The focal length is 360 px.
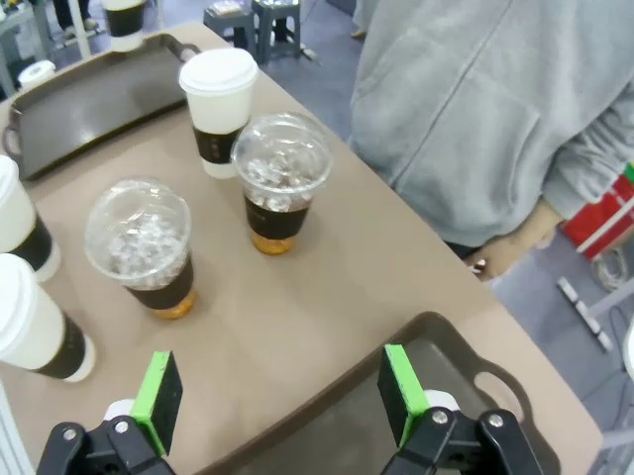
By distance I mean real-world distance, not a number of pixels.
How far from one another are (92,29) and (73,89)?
2.918 meters

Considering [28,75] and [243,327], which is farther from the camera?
[28,75]

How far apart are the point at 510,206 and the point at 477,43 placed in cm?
23.3

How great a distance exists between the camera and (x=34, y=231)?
31.3cm

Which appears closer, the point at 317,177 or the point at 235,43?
the point at 317,177

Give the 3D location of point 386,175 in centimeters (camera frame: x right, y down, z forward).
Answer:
(11.6, -11.9, 58.7)

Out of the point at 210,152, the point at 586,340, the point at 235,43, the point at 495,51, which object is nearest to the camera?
the point at 495,51

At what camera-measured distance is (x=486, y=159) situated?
0.437 meters

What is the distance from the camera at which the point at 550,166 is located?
1.437 ft

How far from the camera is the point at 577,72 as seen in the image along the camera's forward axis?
0.298 meters

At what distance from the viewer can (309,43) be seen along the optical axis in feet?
7.908

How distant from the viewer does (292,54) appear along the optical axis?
226.9 centimetres

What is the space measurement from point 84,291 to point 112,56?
536 mm

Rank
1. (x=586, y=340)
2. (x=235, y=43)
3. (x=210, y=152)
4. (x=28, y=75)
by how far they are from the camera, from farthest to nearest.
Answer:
(x=235, y=43) → (x=586, y=340) → (x=28, y=75) → (x=210, y=152)

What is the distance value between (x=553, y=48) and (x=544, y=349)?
5.157 feet

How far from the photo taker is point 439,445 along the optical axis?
2.92 inches

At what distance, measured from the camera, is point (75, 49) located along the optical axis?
85.93 inches

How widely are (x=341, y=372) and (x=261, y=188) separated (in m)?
0.211

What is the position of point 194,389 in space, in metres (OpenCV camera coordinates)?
(-0.128, 0.149, 0.339)

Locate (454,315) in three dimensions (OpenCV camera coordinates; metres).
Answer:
(0.171, 0.086, 0.422)

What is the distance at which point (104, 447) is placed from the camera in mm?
71

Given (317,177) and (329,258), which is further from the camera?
(329,258)

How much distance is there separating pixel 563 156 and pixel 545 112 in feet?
0.319
